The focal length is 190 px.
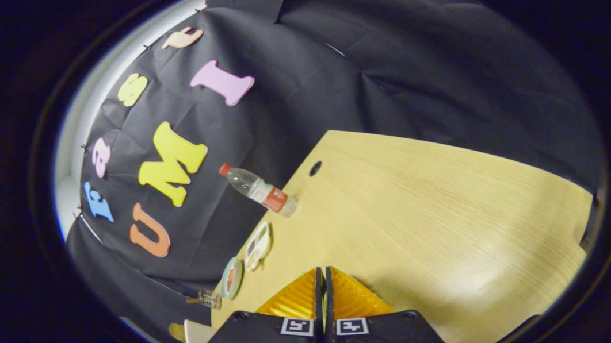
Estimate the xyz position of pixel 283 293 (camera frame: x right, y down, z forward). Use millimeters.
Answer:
(-17, 86, 90)

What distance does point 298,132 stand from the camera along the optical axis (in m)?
0.821

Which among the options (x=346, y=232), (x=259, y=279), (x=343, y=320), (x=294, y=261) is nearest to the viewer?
(x=343, y=320)

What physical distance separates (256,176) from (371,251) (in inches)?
13.70

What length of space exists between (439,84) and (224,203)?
1.056m

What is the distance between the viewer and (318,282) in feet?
0.337

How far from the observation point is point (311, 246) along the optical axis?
310 mm

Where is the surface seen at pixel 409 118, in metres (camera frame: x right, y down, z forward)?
(0.503, -0.318, 0.786)

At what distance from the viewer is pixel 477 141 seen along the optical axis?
515mm

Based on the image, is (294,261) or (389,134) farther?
(389,134)

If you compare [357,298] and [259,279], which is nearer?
[357,298]

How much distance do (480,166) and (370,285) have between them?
0.198m

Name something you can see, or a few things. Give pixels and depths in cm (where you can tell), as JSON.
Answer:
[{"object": "light wooden table", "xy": [430, 218], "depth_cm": 15.7}, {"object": "clear water bottle", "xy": [258, 190]}]

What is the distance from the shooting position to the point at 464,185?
139 mm

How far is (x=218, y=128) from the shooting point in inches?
29.06

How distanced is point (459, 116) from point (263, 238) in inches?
34.48

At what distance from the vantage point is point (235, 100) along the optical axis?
2.374ft

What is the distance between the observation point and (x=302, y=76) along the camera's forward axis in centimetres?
74.3
